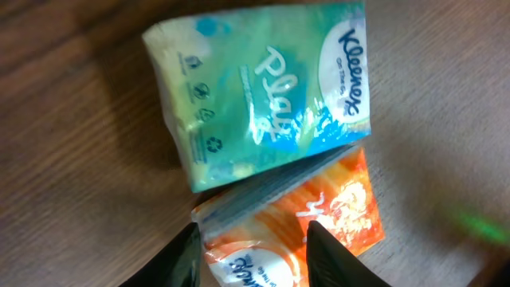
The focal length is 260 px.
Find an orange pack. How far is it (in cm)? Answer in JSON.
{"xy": [253, 241], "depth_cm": 9.5}
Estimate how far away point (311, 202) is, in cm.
10.0
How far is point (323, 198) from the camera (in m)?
0.101
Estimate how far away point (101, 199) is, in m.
0.099
